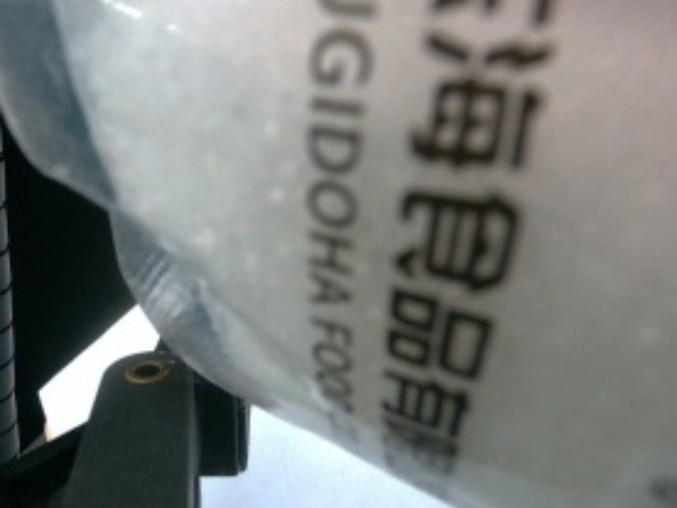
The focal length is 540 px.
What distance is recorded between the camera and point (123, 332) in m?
0.397

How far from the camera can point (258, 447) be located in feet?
0.920

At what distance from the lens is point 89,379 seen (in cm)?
37.7

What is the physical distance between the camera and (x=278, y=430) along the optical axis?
0.929ft

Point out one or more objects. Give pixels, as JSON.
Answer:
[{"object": "pouch", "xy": [501, 212]}]

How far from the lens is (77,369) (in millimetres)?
390

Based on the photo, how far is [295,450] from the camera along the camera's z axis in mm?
271

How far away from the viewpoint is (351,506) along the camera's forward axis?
241 mm

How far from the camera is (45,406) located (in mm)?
383
